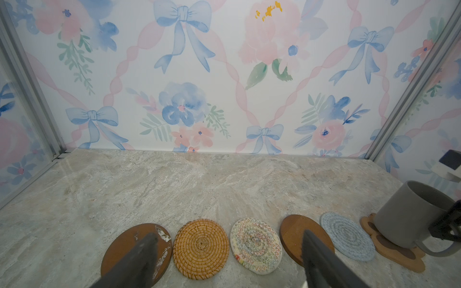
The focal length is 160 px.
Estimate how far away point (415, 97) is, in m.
0.58
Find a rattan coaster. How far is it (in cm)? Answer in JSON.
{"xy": [200, 246], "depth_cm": 30.9}
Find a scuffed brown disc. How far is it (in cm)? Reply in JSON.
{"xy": [125, 241], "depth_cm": 29.4}
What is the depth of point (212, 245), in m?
0.31
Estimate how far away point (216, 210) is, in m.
0.38
